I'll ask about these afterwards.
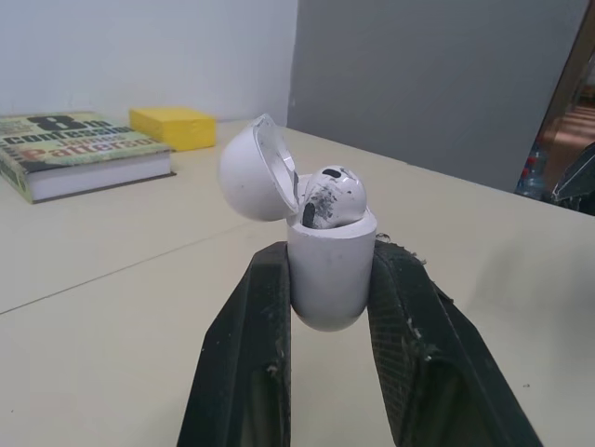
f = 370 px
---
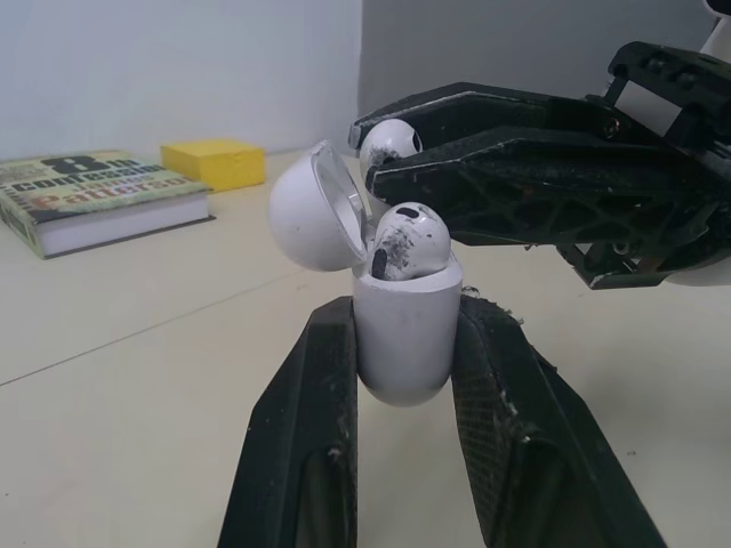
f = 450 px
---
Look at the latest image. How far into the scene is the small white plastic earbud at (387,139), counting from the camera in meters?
0.094 metres

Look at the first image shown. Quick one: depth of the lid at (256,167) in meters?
0.072 metres

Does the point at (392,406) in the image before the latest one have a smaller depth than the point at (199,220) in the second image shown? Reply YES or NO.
YES

